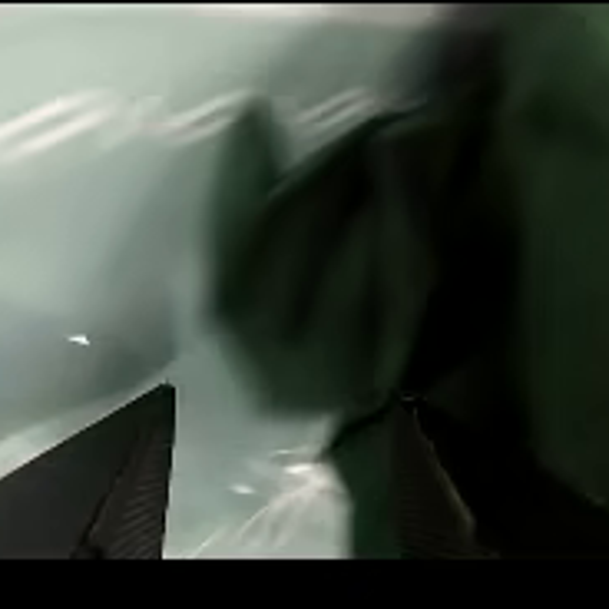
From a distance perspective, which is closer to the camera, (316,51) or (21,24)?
(21,24)

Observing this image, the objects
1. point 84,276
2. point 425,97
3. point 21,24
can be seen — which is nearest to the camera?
point 21,24

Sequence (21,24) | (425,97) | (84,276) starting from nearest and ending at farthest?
1. (21,24)
2. (84,276)
3. (425,97)

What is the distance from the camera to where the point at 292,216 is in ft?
0.606

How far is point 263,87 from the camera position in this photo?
0.548ft

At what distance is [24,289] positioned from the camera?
0.475 ft

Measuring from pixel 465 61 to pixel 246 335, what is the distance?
96 millimetres

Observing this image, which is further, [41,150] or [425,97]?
[425,97]

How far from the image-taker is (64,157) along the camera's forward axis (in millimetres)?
140

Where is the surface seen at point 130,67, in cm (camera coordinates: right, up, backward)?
(-3.1, 4.3, -14.2)

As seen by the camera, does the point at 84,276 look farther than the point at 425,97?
No

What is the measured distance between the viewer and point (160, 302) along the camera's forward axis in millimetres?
171

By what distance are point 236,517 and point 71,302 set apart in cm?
9.1

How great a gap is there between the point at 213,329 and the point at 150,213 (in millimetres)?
37

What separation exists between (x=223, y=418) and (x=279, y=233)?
1.94 inches

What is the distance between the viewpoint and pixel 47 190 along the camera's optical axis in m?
0.140

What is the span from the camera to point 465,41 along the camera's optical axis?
0.691ft

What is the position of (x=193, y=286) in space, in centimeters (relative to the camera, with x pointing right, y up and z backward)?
(-2.5, 0.4, -17.6)

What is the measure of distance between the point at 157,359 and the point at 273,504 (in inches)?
2.78

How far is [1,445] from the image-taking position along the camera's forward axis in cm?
15.5

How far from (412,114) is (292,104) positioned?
0.139 ft

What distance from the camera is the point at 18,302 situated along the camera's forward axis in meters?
0.145

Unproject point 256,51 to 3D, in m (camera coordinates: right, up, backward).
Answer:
(-0.010, 0.052, -0.162)
